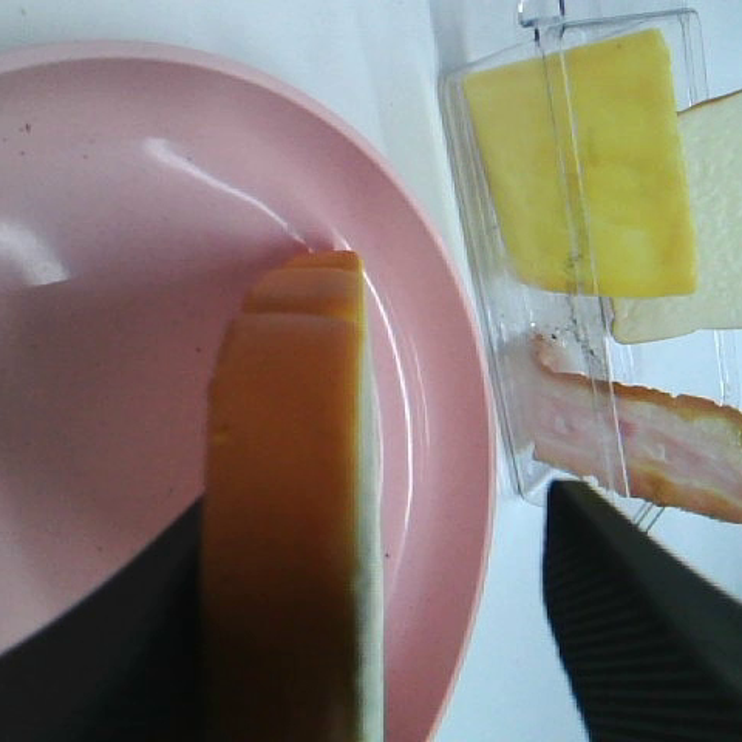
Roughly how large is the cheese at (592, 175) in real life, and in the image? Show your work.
Physical size ≈ 8.0 cm
Edges: (562, 54), (622, 295)
Size in the image = √((622 - 562)² + (295 - 54)²) = 248 px
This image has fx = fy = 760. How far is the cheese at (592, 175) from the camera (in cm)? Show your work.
Distance from the camera = focal length · physical size / size in the image = 760 · 8.0 / 248 = 24.5 cm
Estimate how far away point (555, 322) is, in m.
0.281
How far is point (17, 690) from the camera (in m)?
0.067
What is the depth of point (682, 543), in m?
0.473
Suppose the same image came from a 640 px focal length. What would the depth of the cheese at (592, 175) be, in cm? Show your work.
Distance from the camera = focal length · physical size / size in the image = 640 · 8.0 / 248 = 20.6 cm
